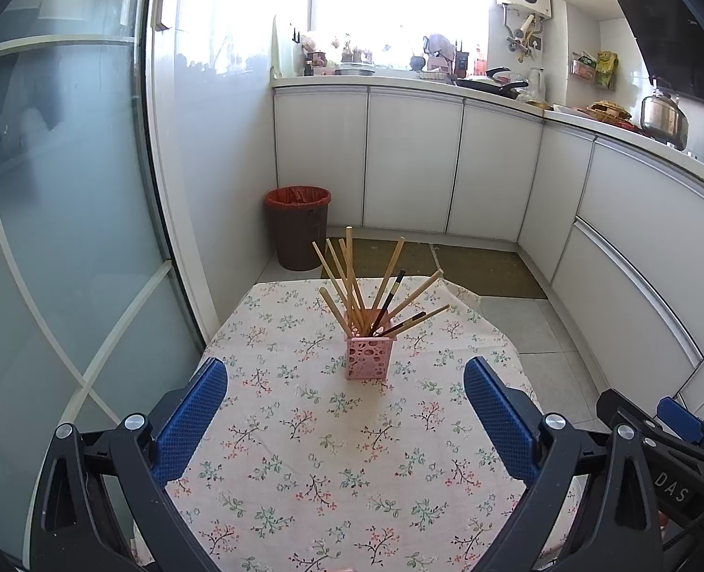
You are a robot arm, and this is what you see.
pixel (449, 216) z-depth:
1292 mm.
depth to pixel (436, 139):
1080 mm.
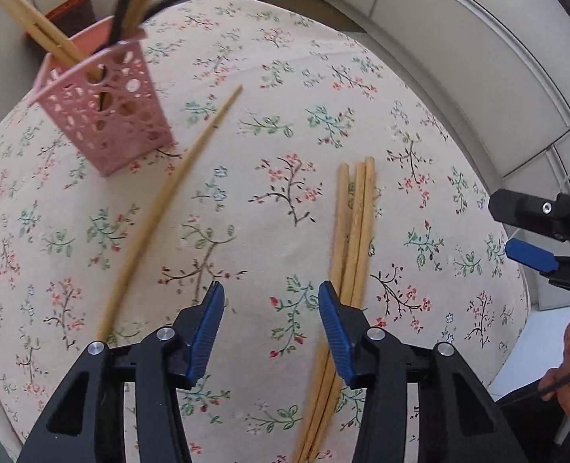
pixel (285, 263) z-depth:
156 mm.
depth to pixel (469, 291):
170 mm.
